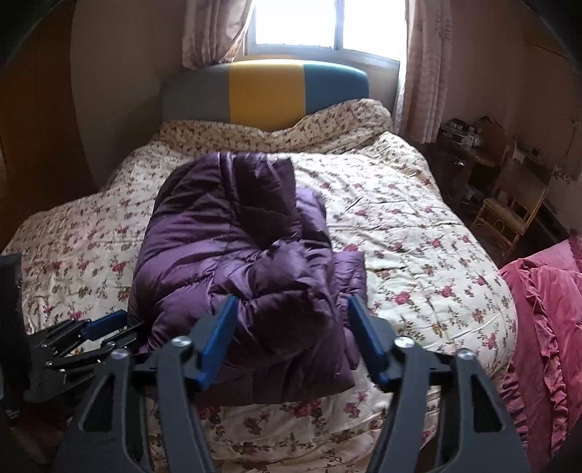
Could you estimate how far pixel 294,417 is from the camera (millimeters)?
175
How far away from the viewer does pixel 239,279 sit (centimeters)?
16.7
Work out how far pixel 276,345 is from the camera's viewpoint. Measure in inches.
5.5
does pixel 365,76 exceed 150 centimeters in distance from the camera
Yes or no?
No.
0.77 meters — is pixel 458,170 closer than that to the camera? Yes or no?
No.
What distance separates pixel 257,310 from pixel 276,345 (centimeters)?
2.8
